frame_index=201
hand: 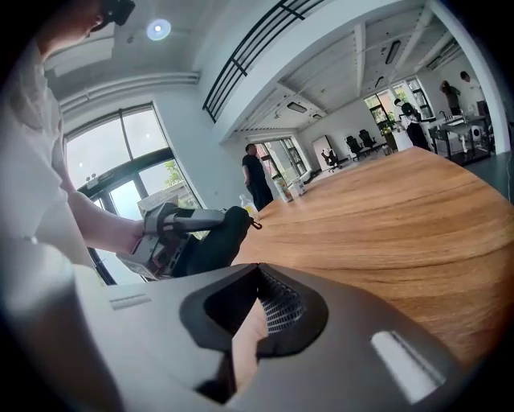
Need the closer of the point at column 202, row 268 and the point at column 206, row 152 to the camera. the point at column 202, row 268
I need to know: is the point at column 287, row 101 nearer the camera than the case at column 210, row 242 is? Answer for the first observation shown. no
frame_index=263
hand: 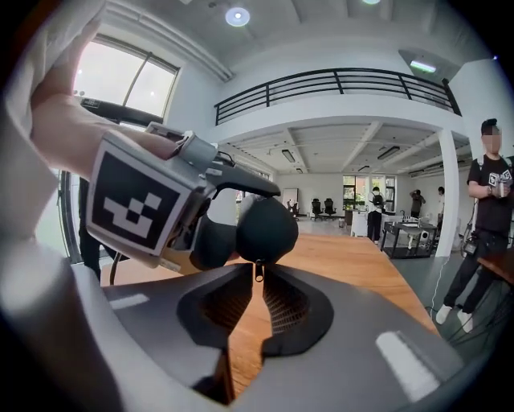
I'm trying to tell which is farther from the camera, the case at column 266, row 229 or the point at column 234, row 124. the point at column 234, row 124
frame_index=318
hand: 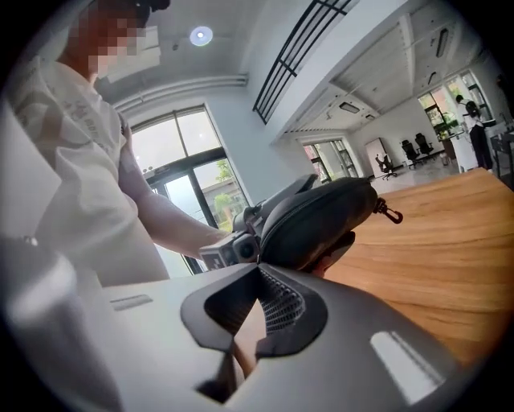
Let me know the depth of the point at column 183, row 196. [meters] roughly 2.45 metres
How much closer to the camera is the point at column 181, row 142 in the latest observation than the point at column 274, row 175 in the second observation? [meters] 2.91 metres
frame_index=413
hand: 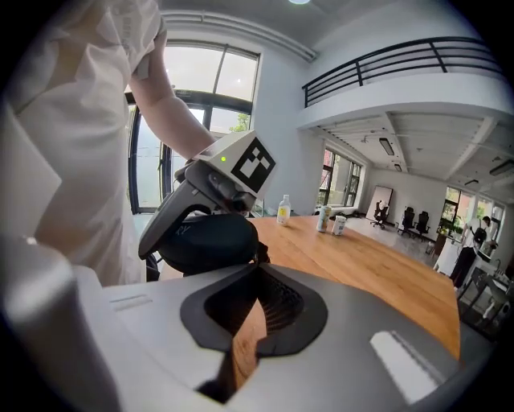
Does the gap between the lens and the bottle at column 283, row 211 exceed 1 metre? no
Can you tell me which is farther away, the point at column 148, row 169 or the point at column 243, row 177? the point at column 148, row 169
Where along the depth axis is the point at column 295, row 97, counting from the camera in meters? roughly 2.35 metres
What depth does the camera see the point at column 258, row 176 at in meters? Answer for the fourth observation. roughly 0.15 metres
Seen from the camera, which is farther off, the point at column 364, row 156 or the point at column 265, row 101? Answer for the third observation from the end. the point at column 364, row 156
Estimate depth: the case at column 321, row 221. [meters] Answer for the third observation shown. roughly 0.08 metres
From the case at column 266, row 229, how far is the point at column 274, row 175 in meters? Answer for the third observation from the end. roughly 5.50 metres
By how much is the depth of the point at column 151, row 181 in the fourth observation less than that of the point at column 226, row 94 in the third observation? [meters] 0.64 metres
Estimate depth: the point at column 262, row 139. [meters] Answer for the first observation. roughly 3.96 metres
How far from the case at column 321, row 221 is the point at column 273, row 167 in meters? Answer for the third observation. roughly 2.95 metres
